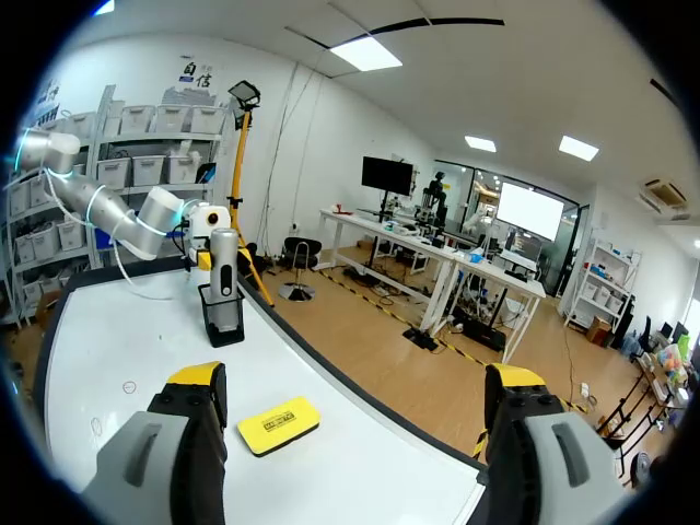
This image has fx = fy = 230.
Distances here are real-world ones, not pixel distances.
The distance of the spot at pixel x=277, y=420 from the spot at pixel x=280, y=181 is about 2.86 m.
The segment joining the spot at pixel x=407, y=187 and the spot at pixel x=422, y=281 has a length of 1.50 m.
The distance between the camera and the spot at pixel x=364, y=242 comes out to 4.31 m.
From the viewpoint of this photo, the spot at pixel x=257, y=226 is 2.64 m away.
